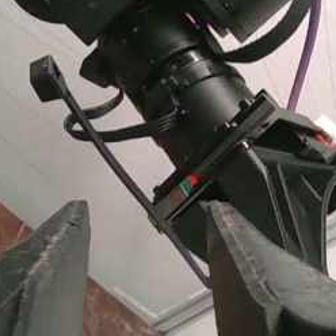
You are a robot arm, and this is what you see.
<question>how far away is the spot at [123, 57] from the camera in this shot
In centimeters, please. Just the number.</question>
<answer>29.1</answer>
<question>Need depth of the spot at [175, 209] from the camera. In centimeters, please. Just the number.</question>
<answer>24.1</answer>
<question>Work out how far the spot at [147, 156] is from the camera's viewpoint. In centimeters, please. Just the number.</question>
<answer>77.4</answer>
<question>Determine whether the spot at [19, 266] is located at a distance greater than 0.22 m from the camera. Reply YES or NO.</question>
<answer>NO</answer>
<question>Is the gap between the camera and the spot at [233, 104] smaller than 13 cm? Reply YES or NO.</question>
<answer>NO</answer>
